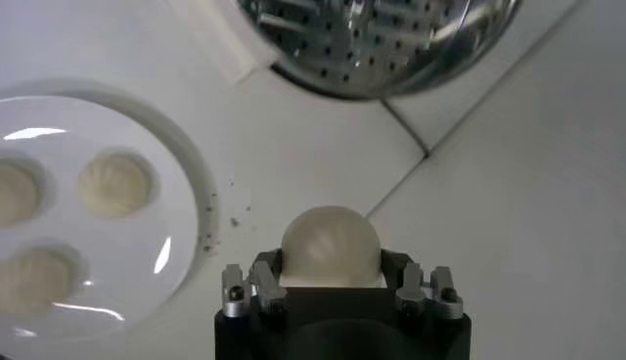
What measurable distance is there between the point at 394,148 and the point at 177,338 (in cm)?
47.8

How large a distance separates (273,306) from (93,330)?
491 millimetres

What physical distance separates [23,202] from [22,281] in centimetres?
10.5

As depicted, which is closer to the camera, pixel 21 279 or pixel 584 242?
pixel 21 279

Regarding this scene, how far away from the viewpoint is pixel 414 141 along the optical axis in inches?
21.51

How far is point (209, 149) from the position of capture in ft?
1.52

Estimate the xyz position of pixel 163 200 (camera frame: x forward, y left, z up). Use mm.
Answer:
(459, 220, -27)

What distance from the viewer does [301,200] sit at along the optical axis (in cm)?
51.9

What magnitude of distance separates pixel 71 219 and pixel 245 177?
0.24 m

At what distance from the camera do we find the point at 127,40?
410 mm

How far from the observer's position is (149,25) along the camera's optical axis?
0.41 meters

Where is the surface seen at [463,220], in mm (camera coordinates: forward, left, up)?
(612, -281, -75)

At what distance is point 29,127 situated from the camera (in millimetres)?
399

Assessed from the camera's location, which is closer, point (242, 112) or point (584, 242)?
point (242, 112)

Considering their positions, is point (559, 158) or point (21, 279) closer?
point (21, 279)

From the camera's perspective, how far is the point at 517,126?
1.949 ft

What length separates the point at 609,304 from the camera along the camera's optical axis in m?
0.78

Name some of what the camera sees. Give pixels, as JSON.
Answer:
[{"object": "steamer", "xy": [377, 44]}]
